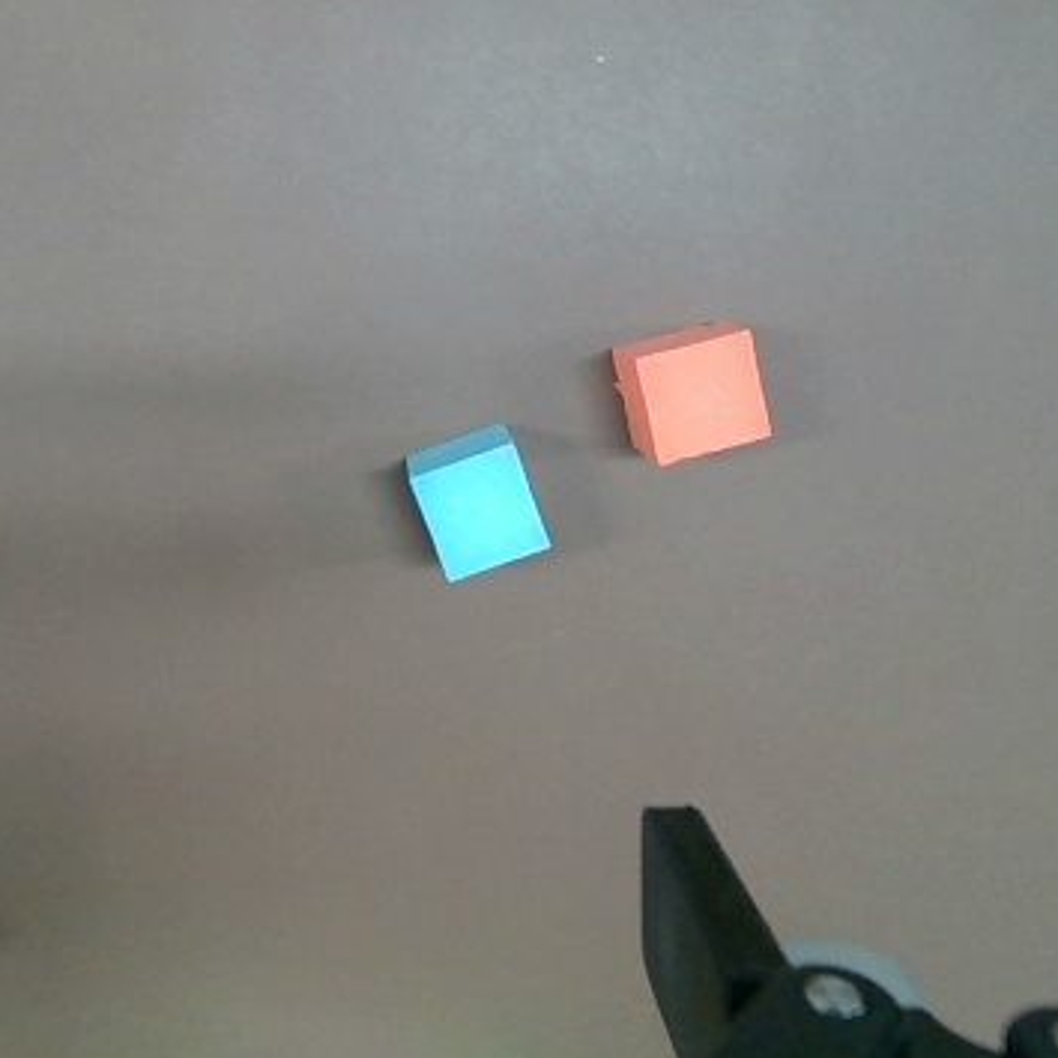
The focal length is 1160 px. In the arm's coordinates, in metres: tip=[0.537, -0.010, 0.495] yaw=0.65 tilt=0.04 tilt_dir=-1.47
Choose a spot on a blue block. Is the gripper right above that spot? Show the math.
Blue block: pixel (470, 482)
Where the gripper would land: (371, 378)
Offset right in the image ≈ 0.053 m
Offset up in the image ≈ -0.049 m
Image right, in the arm's axes = (cos(yaw), sin(yaw)) = (cos(0.65), sin(0.65)) = (0.796, 0.605)
Image up, in the arm's axes = (-sin(yaw), cos(yaw)) = (-0.605, 0.796)
Move = offset right × image right + offset up × image up = 0.053 × (0.796, 0.605) + (-0.049) × (-0.605, 0.796) = (0.072, -0.007) m
Goal = tip + move = (0.537, -0.010) + (0.072, -0.007) = (0.609, -0.017) m
Length of the move = √(0.072² + (-0.007)²) = 0.072 m
Lined up (within 0.02 m)? 0.072 ≥ 0.02, so no
